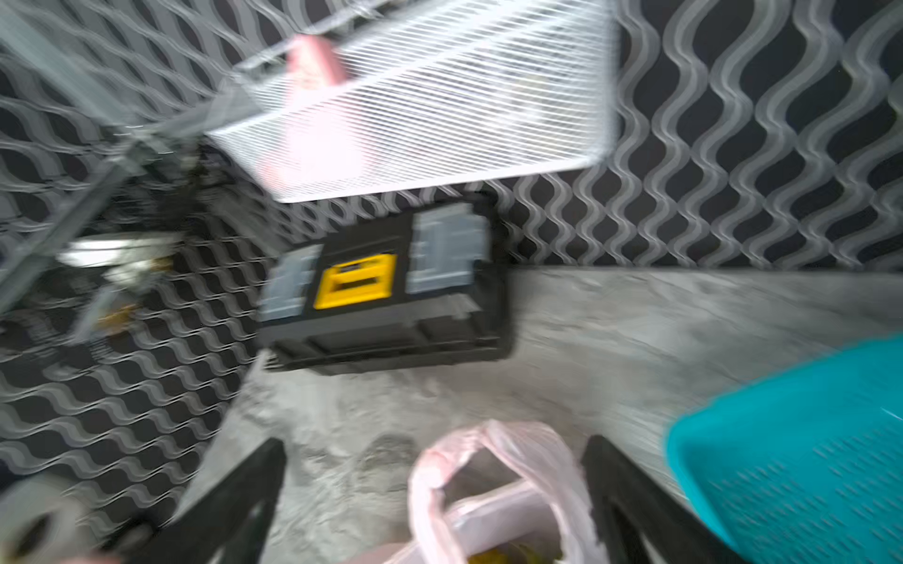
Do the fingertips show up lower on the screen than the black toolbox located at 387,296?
yep
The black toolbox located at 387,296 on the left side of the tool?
yep
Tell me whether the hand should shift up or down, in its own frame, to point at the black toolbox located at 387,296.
down
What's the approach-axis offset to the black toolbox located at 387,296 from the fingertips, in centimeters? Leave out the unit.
30.5
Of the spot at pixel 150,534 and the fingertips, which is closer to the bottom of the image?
the spot at pixel 150,534
